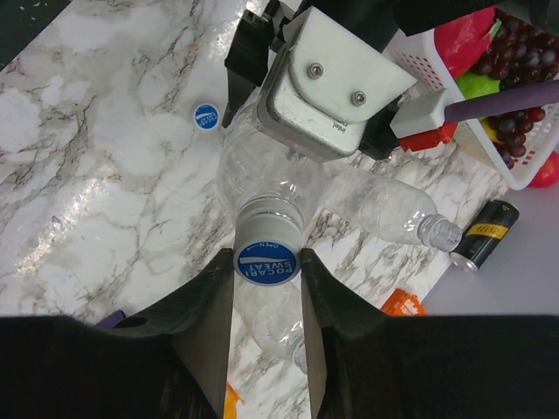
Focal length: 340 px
<question>Which way in the image would the cap located at x=268, y=237 need to slide to cover the bottle located at x=389, y=209, right or left?</question>
<answer>Right</answer>
<question>Which direction should the cap located at x=268, y=237 be pushed, away from the camera or toward the camera, so it ends up the same distance from the lens as the bottle located at x=389, y=209?</question>
<answer>Away from the camera</answer>
<question>After mirroring the image left-to-right, would the bottle located at x=389, y=209 sit to the left or right of the cap located at x=268, y=237?</question>
<answer>Left</answer>
<question>Which of the cap located at x=268, y=237 or the bottle located at x=389, y=209 could the wrist camera touch with a shorter straight move?</question>
<answer>The cap</answer>
